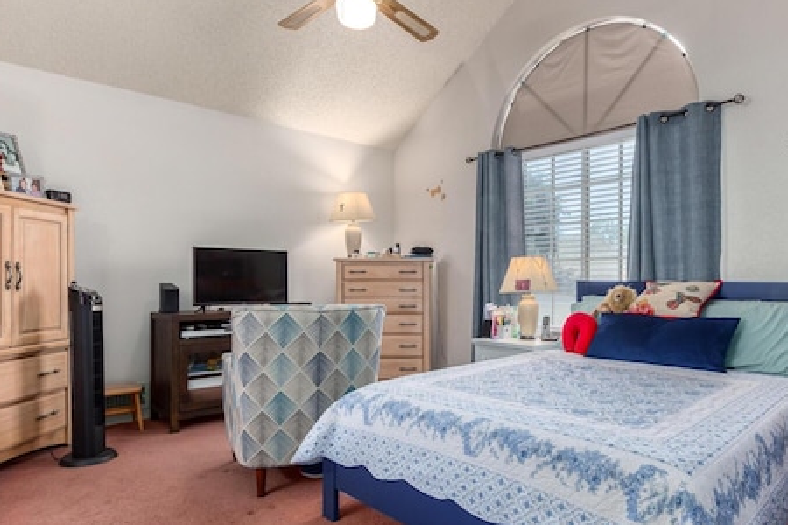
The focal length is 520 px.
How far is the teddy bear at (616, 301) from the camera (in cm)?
321.1
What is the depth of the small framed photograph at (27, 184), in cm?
311.3
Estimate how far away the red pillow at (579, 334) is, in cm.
313.5
